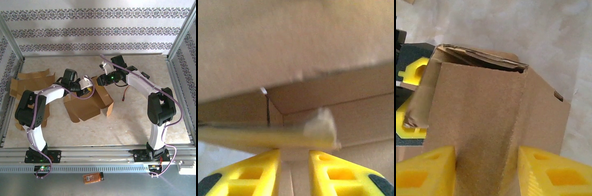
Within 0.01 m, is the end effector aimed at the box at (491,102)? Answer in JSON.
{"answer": false}
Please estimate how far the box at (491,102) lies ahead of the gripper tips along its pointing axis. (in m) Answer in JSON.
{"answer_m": 0.009}
